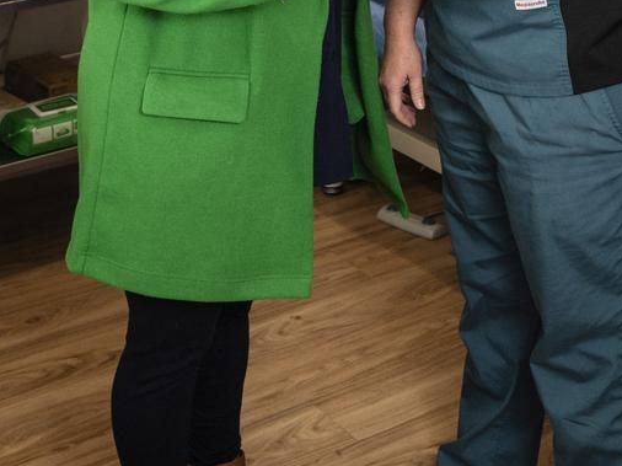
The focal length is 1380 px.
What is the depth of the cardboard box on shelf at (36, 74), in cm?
310.7
